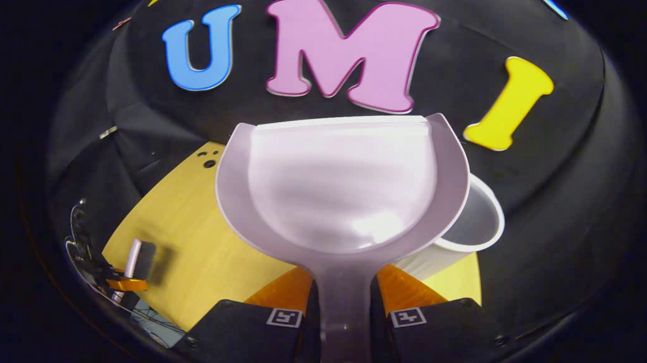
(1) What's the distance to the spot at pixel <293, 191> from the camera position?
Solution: Depth: 17.6 centimetres.
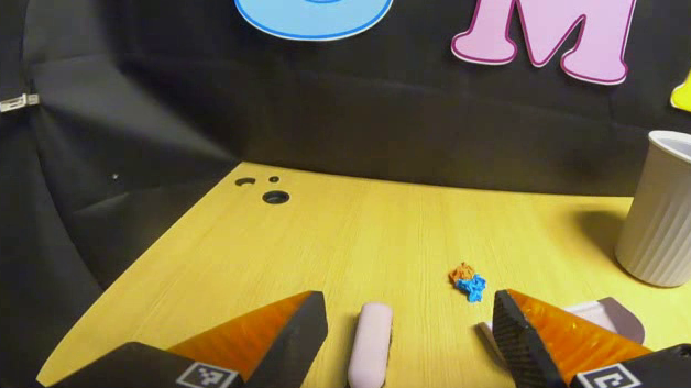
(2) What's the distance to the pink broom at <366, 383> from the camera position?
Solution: Depth: 29.0 centimetres.
